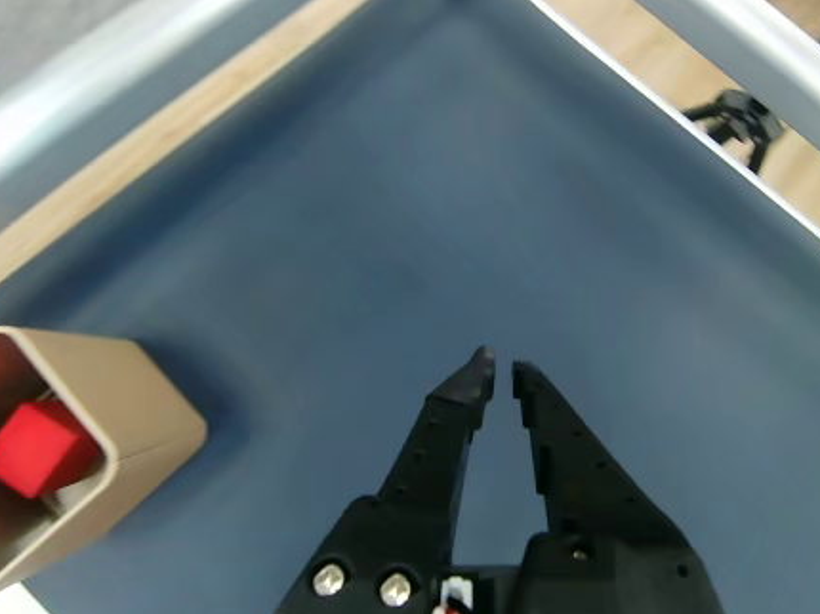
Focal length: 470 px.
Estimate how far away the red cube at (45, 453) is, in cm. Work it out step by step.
True size ≈ 3.9 cm
Endpoints: (7, 423), (77, 479)
Size in the image = √((77 − 7)² + (479 − 423)²) = 90 px
Distance from the camera = focal length × true size / size in the image = 470 × 3.9 / 90 = 20.4 cm
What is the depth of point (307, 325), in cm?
27.5
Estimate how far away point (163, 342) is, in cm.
26.0
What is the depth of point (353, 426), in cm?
26.6
